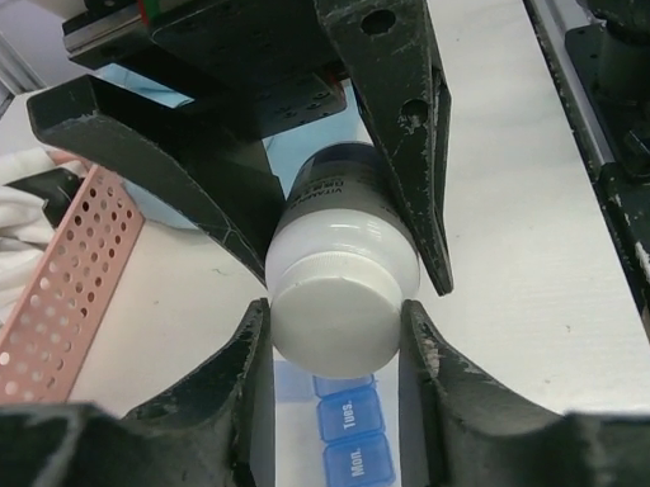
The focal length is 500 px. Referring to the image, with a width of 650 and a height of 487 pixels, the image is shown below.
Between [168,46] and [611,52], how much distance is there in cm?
37.2

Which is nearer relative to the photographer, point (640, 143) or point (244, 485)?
point (244, 485)

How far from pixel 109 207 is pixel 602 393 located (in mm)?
403

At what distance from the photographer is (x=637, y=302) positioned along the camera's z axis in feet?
1.013

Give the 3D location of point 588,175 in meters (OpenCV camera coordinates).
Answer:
(0.207, -0.053, 0.377)

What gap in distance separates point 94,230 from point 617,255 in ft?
1.329

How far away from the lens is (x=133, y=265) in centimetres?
45.8

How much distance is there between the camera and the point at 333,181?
164 millimetres

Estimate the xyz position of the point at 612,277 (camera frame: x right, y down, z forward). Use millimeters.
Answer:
(194, 23, 322)

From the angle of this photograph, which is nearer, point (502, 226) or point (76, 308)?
point (502, 226)

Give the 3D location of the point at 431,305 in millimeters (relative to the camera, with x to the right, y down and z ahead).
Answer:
(76, 44, 349)

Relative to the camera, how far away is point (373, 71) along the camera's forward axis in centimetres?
11.6

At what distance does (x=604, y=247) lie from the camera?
335mm

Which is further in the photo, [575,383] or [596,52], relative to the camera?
[596,52]

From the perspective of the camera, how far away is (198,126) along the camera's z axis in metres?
0.160

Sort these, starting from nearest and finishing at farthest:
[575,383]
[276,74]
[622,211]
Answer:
[276,74] → [575,383] → [622,211]

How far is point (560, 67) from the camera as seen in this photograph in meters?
0.449

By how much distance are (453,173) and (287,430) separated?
243mm

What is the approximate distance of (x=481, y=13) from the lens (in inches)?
21.20

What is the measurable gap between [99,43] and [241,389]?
9.1cm

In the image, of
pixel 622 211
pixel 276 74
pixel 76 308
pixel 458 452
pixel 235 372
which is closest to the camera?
pixel 458 452

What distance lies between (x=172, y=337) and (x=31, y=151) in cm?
20.0

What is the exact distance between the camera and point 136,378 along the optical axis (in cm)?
38.5
